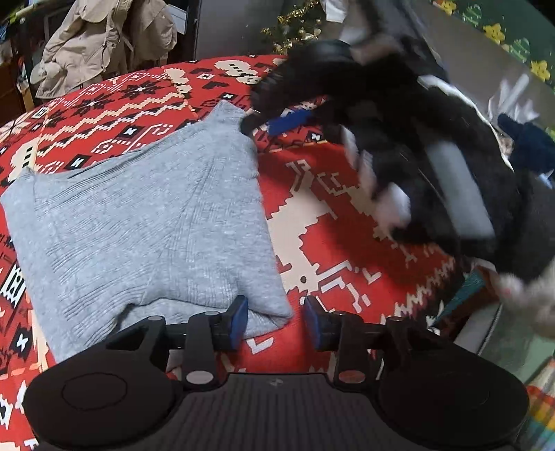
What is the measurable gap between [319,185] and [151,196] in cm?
16.5

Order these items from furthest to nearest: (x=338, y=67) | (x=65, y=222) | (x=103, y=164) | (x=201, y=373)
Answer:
(x=103, y=164) > (x=65, y=222) > (x=338, y=67) > (x=201, y=373)

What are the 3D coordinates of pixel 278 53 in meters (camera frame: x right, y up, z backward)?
(0.010, 1.007, -1.107)

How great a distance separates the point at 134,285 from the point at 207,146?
0.158 metres

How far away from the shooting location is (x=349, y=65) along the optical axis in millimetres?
129

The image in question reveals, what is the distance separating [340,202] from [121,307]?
0.708ft

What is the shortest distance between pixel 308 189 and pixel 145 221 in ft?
0.515

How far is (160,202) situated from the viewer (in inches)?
7.69

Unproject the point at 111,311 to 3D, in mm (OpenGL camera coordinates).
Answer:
(-102, -43, -132)

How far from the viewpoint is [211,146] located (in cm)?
24.0

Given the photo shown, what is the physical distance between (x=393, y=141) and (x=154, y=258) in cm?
17.4

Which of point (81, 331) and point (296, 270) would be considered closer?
point (81, 331)

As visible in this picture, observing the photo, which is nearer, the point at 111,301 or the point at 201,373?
the point at 201,373

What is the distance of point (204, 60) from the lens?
0.398 metres

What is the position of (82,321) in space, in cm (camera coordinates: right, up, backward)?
(-13.4, -5.5, -13.4)

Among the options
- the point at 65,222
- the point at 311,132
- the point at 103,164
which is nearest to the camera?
the point at 65,222

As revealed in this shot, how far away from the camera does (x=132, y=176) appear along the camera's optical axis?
202 millimetres

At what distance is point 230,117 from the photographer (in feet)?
0.872

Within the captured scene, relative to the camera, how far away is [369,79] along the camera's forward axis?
0.447 feet

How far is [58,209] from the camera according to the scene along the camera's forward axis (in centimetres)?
16.2

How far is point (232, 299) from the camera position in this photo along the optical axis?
16.4 cm

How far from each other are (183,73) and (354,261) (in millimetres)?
412

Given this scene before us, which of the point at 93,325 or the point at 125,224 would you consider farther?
the point at 125,224
